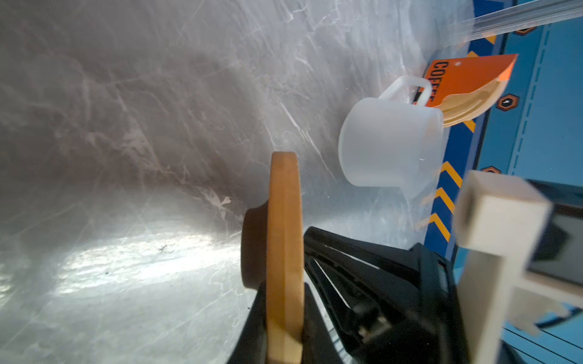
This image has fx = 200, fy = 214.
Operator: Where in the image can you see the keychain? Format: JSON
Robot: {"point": null}
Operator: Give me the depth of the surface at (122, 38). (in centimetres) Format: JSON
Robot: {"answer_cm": 10.5}
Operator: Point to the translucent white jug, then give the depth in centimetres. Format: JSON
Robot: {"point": [388, 148], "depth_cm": 20.5}
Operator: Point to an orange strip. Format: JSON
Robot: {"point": [466, 82]}
